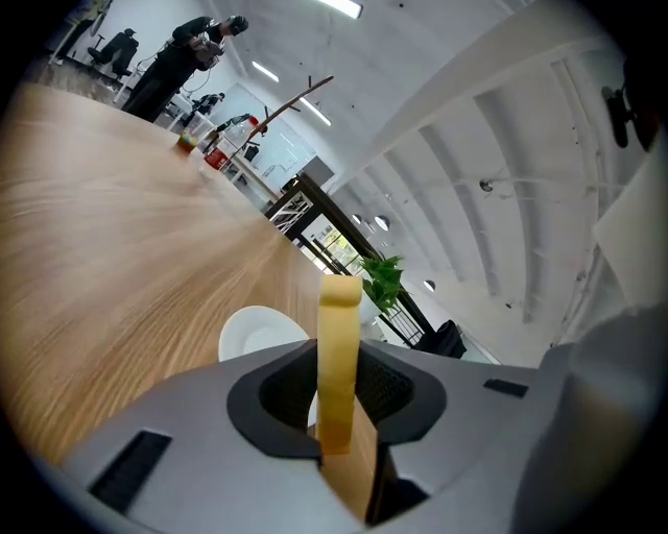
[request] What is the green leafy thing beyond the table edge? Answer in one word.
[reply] Plant
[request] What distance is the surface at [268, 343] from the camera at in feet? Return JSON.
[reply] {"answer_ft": 0.6}
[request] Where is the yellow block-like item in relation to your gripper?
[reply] Between the gripper's jaws
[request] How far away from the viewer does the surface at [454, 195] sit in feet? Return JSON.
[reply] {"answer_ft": 9.9}
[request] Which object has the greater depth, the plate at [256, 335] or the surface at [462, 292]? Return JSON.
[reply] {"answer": "surface at [462, 292]"}
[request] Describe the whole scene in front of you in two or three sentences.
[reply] Your gripper is holding a yellow, block-like item over a wooden table with a white plate on it. Farther along the table are a bottle with a red label and some other items, and a person in dark clothes and a cap stands in the background. The room is bright and white, with a high ceiling, strip lights, a glass door and a green plant.
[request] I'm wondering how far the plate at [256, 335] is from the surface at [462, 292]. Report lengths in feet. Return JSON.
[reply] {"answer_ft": 24.3}
